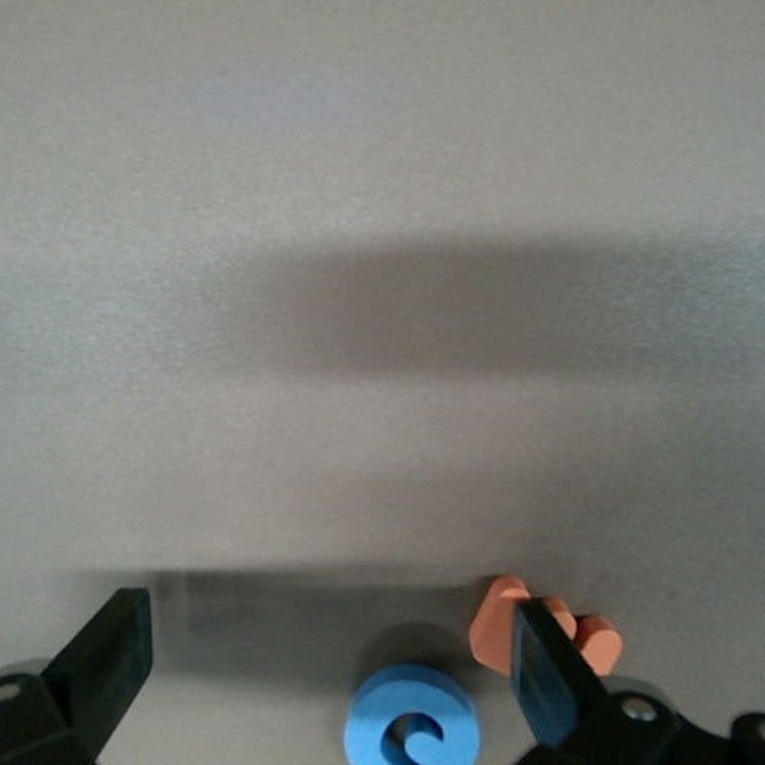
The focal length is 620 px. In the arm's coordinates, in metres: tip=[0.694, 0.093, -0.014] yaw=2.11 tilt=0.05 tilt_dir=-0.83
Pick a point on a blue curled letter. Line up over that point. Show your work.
Blue curled letter: at (421, 694)
Going straight down, the gripper lands at: (332, 622)
Error right in the image ~ 0.023 m
Error up in the image ~ -0.010 m
Image right, in the arm's axes = (cos(yaw), sin(yaw)) = (cos(2.11), sin(2.11)) = (-0.513, 0.858)
Image up, in the arm's axes = (-sin(yaw), cos(yaw)) = (-0.858, -0.513)
Move = error right * image right + error up * image up = 0.023 * (-0.513, 0.858) + (-0.010) * (-0.858, -0.513) = (-0.003, 0.025) m
Target = tip + move = (0.694, 0.093) + (-0.003, 0.025) = (0.691, 0.118) m
Length of the move = sqrt((-0.003)**2 + 0.025**2) = 0.025 m
Lined up to begin with (within 0.02 m)? 0.025 >= 0.02, so no
